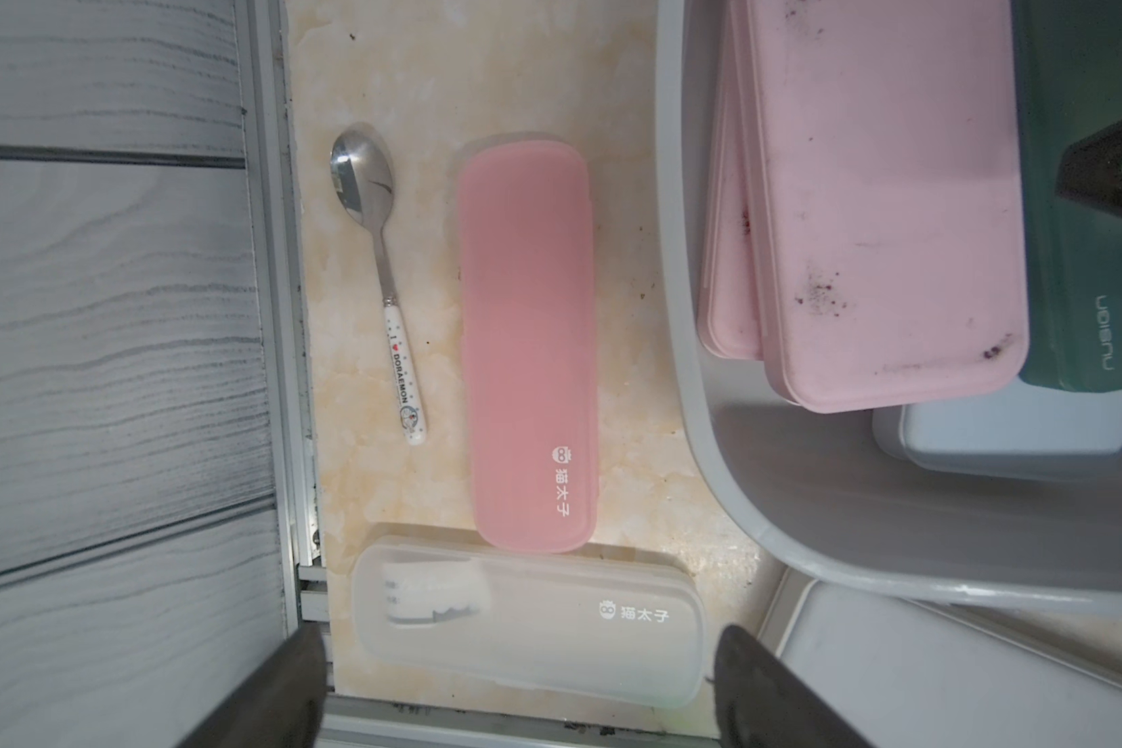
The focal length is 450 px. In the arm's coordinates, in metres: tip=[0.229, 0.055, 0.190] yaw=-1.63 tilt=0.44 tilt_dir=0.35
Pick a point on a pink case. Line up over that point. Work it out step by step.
Pink case: at (526, 345)
Spot straight below the gripper: (555, 450)
Error right in the image: about -0.016 m
Error up in the image: about 0.054 m
Image right, in the arm's axes = (cos(yaw), sin(yaw)) = (cos(-1.63), sin(-1.63)) = (-0.059, -0.998)
Image up, in the arm's axes = (-sin(yaw), cos(yaw)) = (0.998, -0.059)
Move = error right * image right + error up * image up = -0.016 * (-0.059, -0.998) + 0.054 * (0.998, -0.059) = (0.055, 0.013) m
Target = tip + move = (0.229, 0.055) + (0.055, 0.013) = (0.284, 0.068) m
Distance to move = sqrt(0.055^2 + 0.013^2) = 0.057 m
Lined up before the move (within 0.02 m)? 0.057 >= 0.02, so no
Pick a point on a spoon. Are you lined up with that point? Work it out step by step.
Spoon: at (401, 361)
Spot straight below the gripper: (555, 450)
Error right in the image: about -0.094 m
Error up in the image: about 0.046 m
Image right, in the arm's axes = (cos(yaw), sin(yaw)) = (cos(-1.63), sin(-1.63)) = (-0.059, -0.998)
Image up, in the arm's axes = (-sin(yaw), cos(yaw)) = (0.998, -0.059)
Move = error right * image right + error up * image up = -0.094 * (-0.059, -0.998) + 0.046 * (0.998, -0.059) = (0.051, 0.091) m
Target = tip + move = (0.229, 0.055) + (0.051, 0.091) = (0.280, 0.146) m
Distance to move = sqrt(0.051^2 + 0.091^2) = 0.104 m
Lined up (within 0.02 m)? 0.104 >= 0.02, so no
